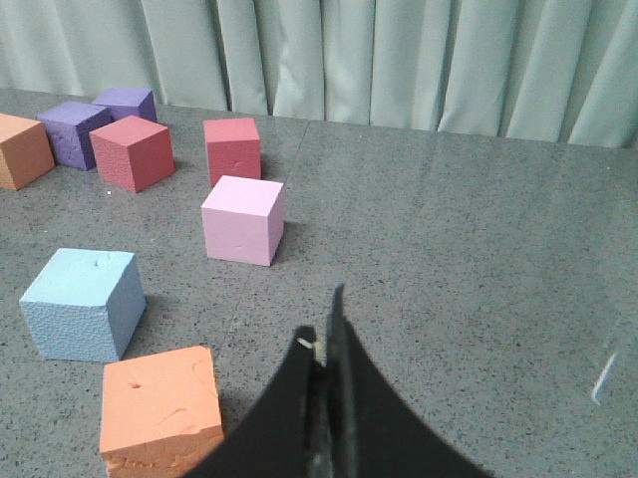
(1) Depth reading at the big orange cube at (x=160, y=403)? Roughly is fine. Don't use digits.
Solution: Eleven inches
(2) Which direction, left or right, aligns the end effector with the big orange cube at (x=160, y=403)?
Solution: Left
